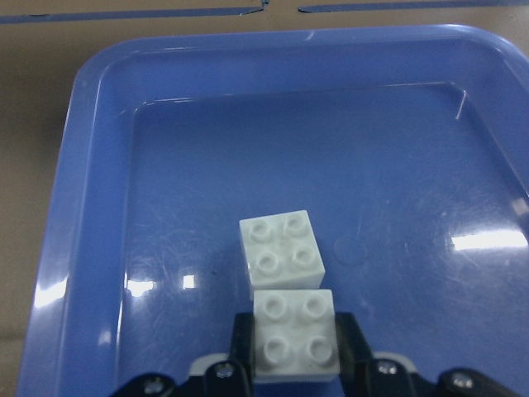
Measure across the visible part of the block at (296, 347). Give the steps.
Actual size ≈ 3.3 cm
Edges: (295, 290), (297, 380)
Size in pixels = √((297 - 295)² + (380 - 290)²) = 90 px
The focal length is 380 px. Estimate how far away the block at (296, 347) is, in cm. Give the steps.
Distance from the camera = focal length · actual size / size in pixels = 380 · 3.3 / 90 = 13.9 cm
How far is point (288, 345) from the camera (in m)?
0.140
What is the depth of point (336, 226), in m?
0.197
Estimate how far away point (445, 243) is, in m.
0.194
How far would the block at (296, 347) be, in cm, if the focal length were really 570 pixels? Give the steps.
Distance from the camera = focal length · actual size / size in pixels = 570 · 3.3 / 90 = 20.9 cm
